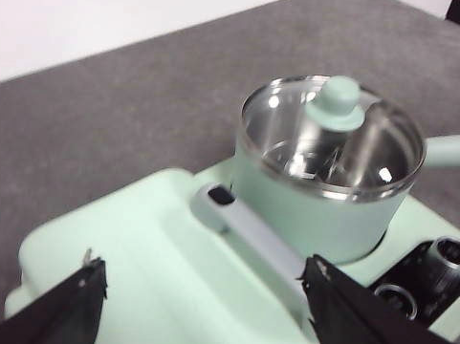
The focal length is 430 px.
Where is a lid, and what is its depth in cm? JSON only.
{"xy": [347, 154], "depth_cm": 43.8}
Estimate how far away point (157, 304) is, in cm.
31.0
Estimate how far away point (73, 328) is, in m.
0.097
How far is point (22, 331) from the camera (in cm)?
8.4
